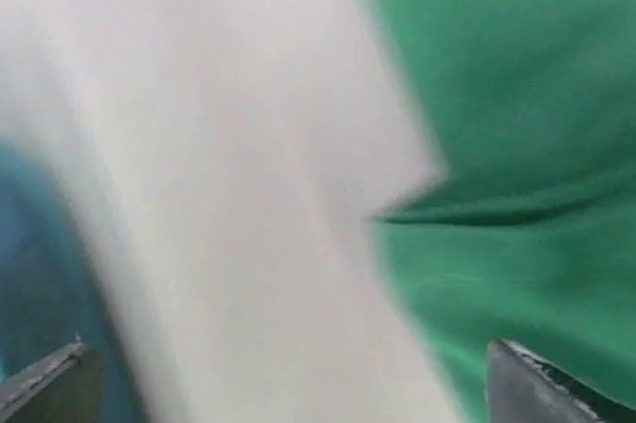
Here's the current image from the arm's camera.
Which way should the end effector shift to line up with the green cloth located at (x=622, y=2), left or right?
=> right
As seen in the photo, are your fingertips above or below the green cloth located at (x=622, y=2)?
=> below
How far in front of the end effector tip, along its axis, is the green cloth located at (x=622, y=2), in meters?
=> 0.058m
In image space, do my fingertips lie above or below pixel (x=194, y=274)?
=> below
